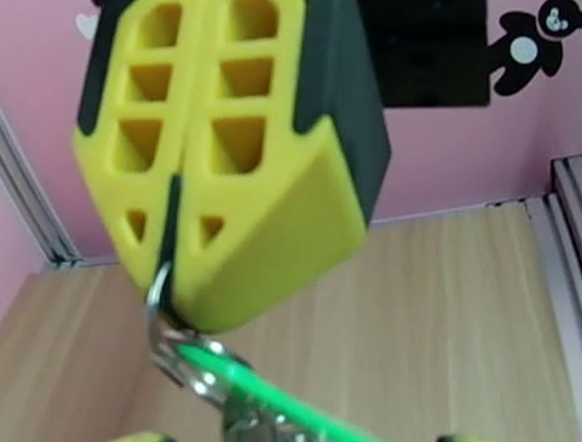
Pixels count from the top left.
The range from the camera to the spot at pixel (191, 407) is 0.56 metres.
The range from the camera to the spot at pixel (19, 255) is 0.83 metres.
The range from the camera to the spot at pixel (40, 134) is 0.79 metres.
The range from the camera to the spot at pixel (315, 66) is 0.09 metres.
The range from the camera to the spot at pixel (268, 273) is 0.10 metres.
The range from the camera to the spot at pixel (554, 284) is 0.55 metres.
